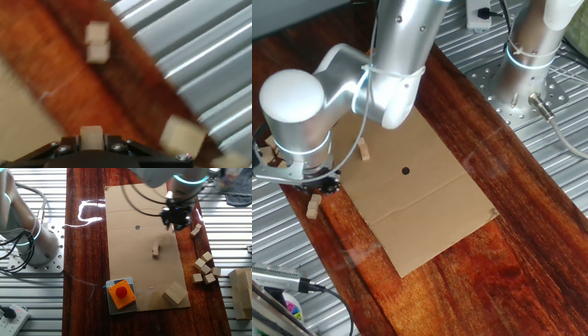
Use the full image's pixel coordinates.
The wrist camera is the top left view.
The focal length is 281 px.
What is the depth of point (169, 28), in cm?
31.5
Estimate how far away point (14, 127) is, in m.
0.30
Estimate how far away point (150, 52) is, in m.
0.31
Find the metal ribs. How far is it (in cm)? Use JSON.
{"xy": [219, 33], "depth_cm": 31.7}
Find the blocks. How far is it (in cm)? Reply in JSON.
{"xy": [97, 43], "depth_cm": 29.3}
